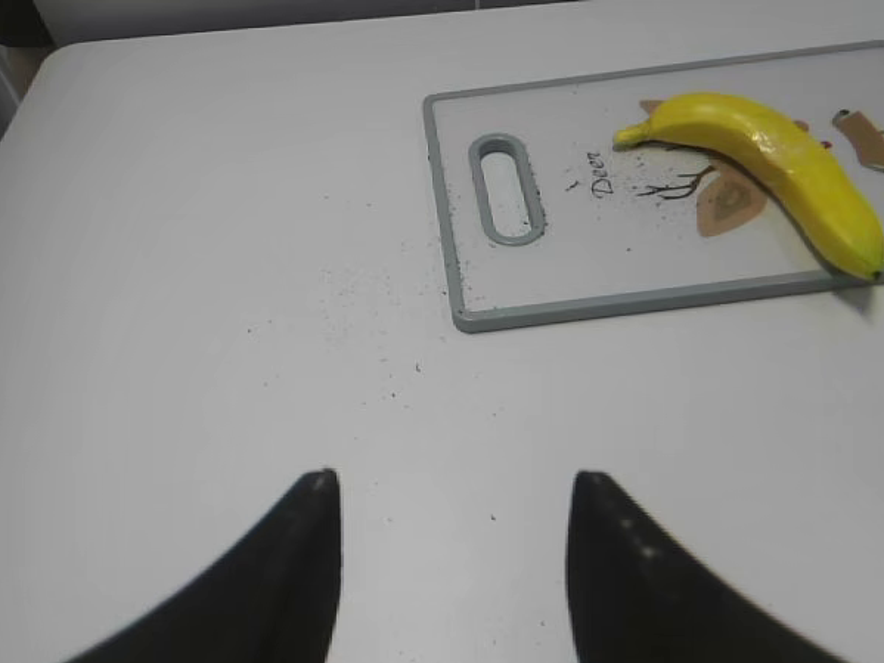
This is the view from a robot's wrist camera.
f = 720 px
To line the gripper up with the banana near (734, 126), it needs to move 183 mm to the right.
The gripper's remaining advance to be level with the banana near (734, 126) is 384 mm.
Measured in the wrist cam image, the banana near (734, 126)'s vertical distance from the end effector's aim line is 33 mm up.
